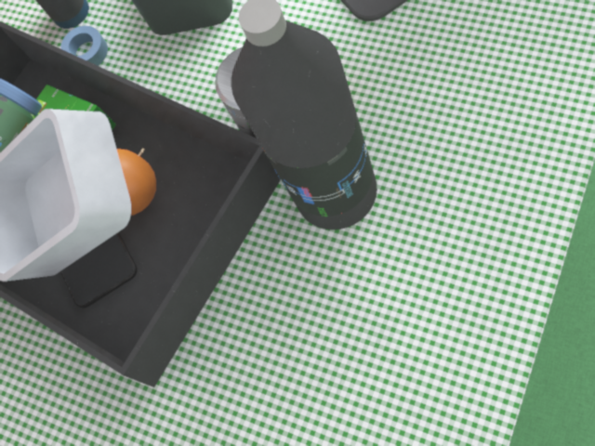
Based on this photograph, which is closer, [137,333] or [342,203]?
[342,203]

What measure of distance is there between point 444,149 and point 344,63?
156mm

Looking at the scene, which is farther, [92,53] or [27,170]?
[92,53]

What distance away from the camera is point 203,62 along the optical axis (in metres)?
0.895

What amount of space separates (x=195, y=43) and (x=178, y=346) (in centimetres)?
36.4

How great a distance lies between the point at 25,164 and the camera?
76.5 cm

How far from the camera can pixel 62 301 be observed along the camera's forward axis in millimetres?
821

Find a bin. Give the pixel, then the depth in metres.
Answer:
(49, 196), 0.775 metres

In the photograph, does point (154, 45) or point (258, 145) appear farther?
point (154, 45)

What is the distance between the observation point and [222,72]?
0.751 metres

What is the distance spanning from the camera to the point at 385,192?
0.789 m

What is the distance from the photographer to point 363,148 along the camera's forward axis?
69.1 centimetres

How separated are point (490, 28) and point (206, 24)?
0.328 m

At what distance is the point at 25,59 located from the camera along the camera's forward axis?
3.091 ft

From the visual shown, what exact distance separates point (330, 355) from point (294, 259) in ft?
0.350

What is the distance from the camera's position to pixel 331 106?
1.902ft

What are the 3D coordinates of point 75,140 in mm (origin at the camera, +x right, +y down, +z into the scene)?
(-194, -72, 668)

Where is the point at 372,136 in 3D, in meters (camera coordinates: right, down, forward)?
(0.080, -0.093, 0.815)
